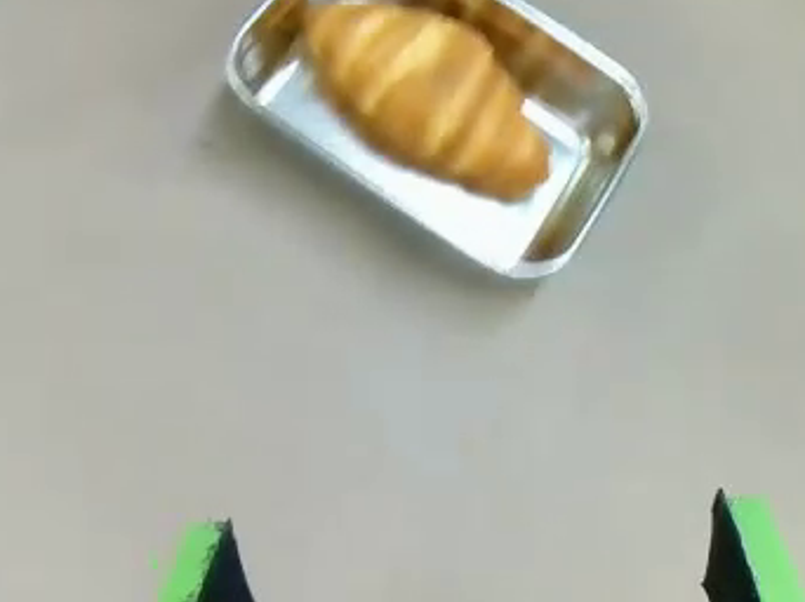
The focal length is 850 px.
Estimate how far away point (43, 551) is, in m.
0.341
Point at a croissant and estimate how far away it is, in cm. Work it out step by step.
Position in the image: (420, 85)
Edges: (307, 43), (543, 138)
Size in pixels = sqrt((543 - 307)^2 + (138 - 43)^2) = 254 px
Real size: about 12.9 cm
Distance from the camera = focal length * real size / size in pixels = 850 * 12.9 / 254 = 43.2 cm
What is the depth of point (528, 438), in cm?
40.8
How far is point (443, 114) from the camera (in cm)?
40.6
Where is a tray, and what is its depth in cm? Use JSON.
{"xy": [587, 104], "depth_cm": 43.5}
